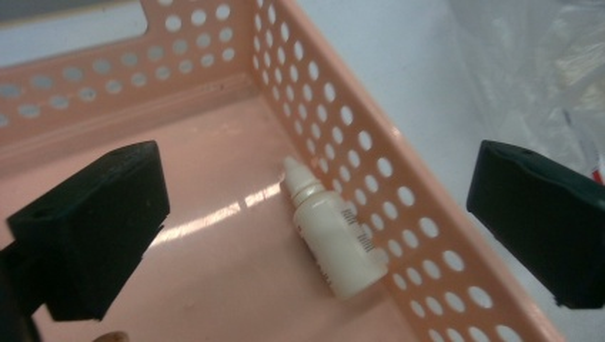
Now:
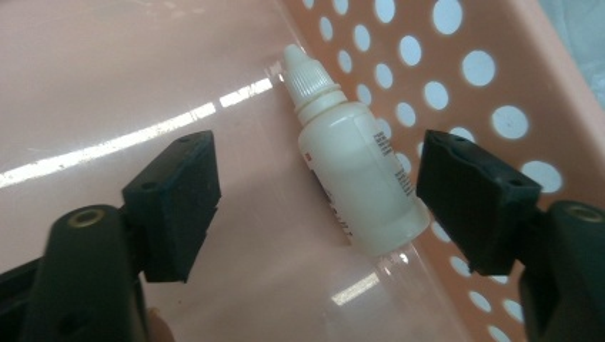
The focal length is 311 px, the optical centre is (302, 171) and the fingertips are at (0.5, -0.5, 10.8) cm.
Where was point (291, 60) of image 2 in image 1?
[289, 165]
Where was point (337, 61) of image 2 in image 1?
[319, 166]
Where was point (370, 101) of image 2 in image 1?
[341, 190]
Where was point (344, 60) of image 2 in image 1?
[323, 165]
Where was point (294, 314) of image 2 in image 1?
out of view
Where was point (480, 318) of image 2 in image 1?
out of view
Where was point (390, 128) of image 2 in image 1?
[355, 207]
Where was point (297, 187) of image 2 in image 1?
[294, 253]
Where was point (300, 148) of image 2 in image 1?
[294, 224]
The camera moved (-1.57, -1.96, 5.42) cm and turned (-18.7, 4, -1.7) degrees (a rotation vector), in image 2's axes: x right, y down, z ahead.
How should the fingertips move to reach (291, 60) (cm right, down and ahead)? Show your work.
Same point in image 1: (289, 165)
Lens distortion: small
With the camera's turn undone = (289, 165) rotated by (18.7, -4, 1.7) degrees = (267, 58)
Parallax in x = 267 − 291 = -24 px
Pixels from centre = 267 − 302 = -35 px
Depth = (focal length × move right − pixels from centre × move ahead) ÷ parallax = (311 × (-1.57) − (-35) × 5.42) ÷ (-24) = (-488.27 − (-189.7)) ÷ (-24) = -298.57 ÷ (-24) = 12.4 cm
Right of the camera = (x − centre x) × depth ÷ focal length = (291 − 302) × 12.4 ÷ 311 = -0.4 cm
Down from the camera = (y − centre y) × depth ÷ focal length = (60 − 171) × 12.4 ÷ 311 = -4.4 cm
Offset = (right, down, depth) − fingertips = (-0.4, -4.4, 12.4) − (0.5, -0.5, 10.8) = (-0.9, -3.9, 1.6) cm
Would closing now pinch that exact spot? no
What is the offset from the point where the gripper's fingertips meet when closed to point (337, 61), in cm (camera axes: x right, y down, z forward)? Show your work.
Same point in image 1: (319, 166)
Lens distortion: small
With the camera's turn undone = (319, 166) rotated by (18.7, -4, 1.7) degrees = (299, 60)
Parallax in x = 299 − 337 = -38 px
Pixels from centre = 299 − 302 = -3 px
Depth = (focal length × move right − pixels from centre × move ahead) ÷ parallax = (311 × (-1.57) − (-3) × 5.42) ÷ (-38) = (-488.27 − (-16.26)) ÷ (-38) = -472.01 ÷ (-38) = 12.4 cm
Right of the camera = (x − centre x) × depth ÷ focal length = (337 − 302) × 12.4 ÷ 311 = 1.4 cm
Down from the camera = (y − centre y) × depth ÷ focal length = (61 − 171) × 12.4 ÷ 311 = -4.4 cm
Offset = (right, down, depth) − fingertips = (1.4, -4.4, 12.4) − (0.5, -0.5, 10.8) = (0.9, -3.9, 1.6) cm
Would closing now pinch that exact spot? no
